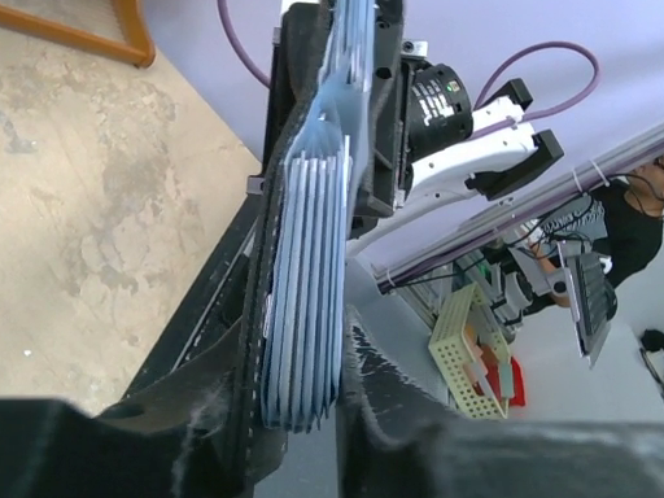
i need the depth for the surface at (607, 182)
Measure in cm. Use a full sentence.
Answer:
The image puts the surface at (607, 182) at a depth of 82.0 cm.
Between the surface at (435, 358) and the surface at (614, 23), what's closest to the camera? Use a full sentence.
Answer:
The surface at (435, 358) and the surface at (614, 23) differ in depth, and the closer of them is the surface at (614, 23).
Answer this for the image: the surface at (100, 149) closer to the camera than the surface at (193, 33)? Return a boolean.
Answer:
True
camera-to-surface at (546, 66) minus camera-to-surface at (70, 140)? Measure in cm. Use a full sentence.
Answer:
From the camera, the surface at (546, 66) is more distant than the surface at (70, 140) by 17.2 cm.
